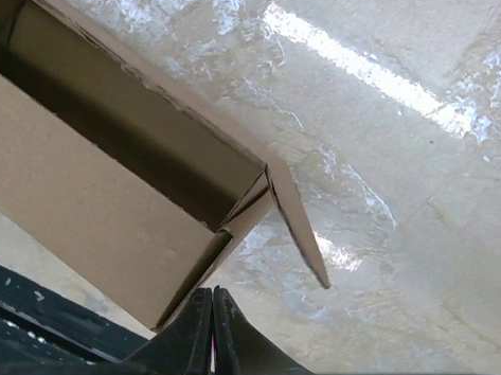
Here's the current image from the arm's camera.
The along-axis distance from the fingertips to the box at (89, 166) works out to 0.03m.
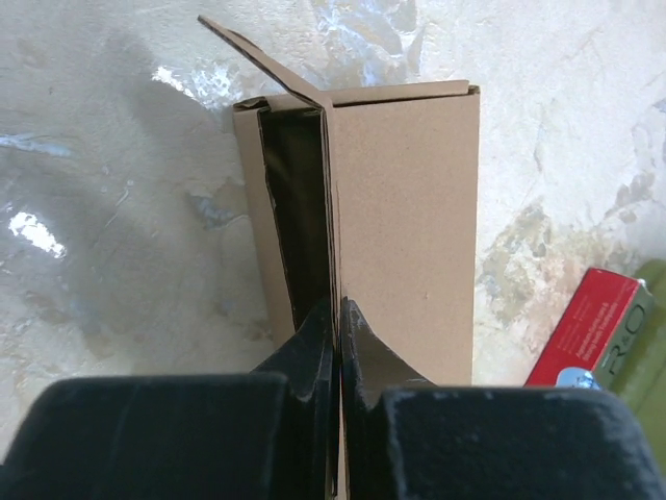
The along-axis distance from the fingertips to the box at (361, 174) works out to 0.03m.
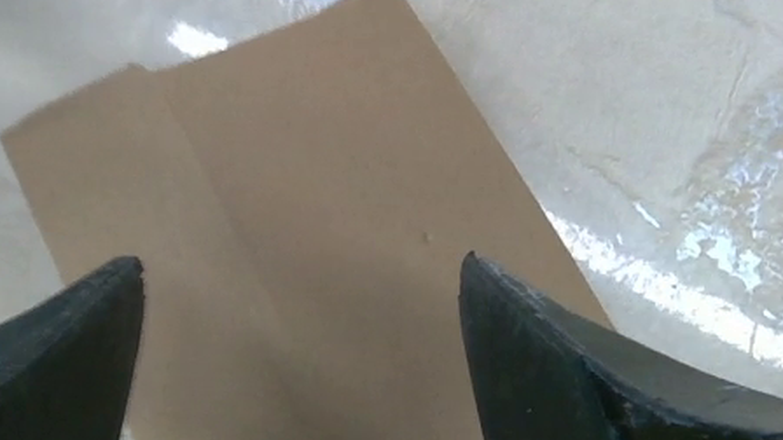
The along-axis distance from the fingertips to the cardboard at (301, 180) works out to 0.06m.
